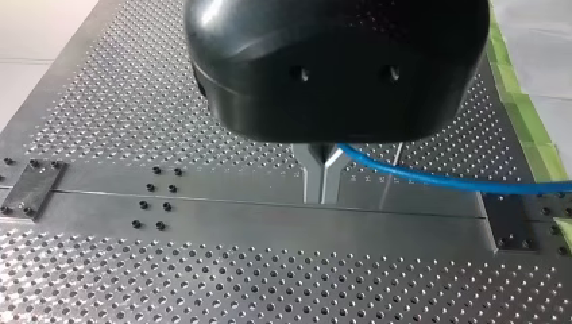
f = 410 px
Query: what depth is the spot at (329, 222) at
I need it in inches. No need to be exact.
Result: Close to 21 in.
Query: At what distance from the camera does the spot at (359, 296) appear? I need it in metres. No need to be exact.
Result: Approximately 0.47 m.
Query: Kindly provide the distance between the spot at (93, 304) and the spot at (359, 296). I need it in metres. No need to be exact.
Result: About 0.30 m.
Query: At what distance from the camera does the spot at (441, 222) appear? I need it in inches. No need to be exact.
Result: That's 21 in.
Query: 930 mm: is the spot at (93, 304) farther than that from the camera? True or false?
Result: false
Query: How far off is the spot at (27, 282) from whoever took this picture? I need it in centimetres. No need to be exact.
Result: I'd say 47 cm.
